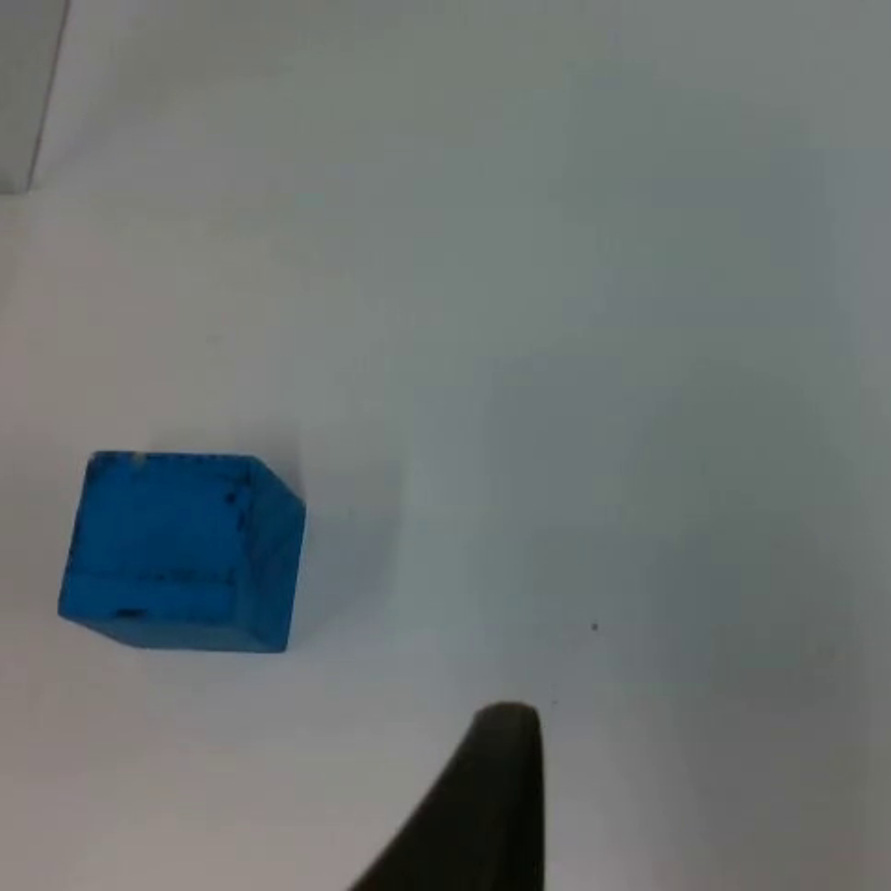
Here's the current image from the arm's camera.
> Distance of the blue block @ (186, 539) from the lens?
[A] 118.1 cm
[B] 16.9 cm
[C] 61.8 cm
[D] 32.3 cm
[D]
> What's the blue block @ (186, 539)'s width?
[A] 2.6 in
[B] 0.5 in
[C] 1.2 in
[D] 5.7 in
[A]
